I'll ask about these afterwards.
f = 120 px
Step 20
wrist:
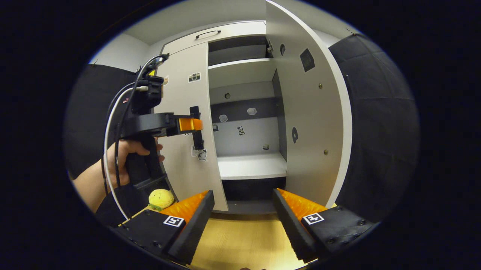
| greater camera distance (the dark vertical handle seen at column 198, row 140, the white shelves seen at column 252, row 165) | the white shelves |
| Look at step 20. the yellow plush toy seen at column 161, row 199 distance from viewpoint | 23.0 inches |
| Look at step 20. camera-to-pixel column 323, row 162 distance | 5.7 inches |
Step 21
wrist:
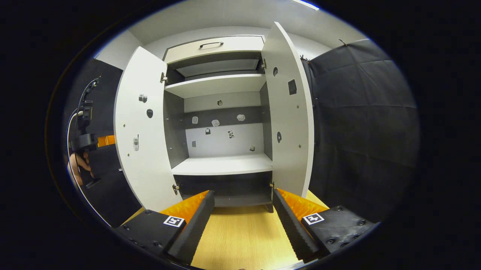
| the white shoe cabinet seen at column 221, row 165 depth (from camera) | 23.5 inches |
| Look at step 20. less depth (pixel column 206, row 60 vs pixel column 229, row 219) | pixel column 206, row 60 |
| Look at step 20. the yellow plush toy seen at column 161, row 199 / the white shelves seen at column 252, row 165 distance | 26.7 inches |
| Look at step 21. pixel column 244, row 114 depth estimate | 29.3 inches |
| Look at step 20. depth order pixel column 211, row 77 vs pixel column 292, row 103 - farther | pixel column 211, row 77 |
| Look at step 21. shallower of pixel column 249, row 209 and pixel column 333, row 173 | pixel column 249, row 209 |
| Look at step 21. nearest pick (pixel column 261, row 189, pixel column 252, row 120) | pixel column 261, row 189 |
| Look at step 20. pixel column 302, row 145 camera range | 9.1 inches |
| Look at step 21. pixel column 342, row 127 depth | 27.0 inches |
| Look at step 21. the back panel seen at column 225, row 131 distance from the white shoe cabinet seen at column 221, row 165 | 10.3 inches |
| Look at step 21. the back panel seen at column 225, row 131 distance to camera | 29.8 inches |
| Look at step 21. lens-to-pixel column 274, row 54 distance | 11.5 inches |
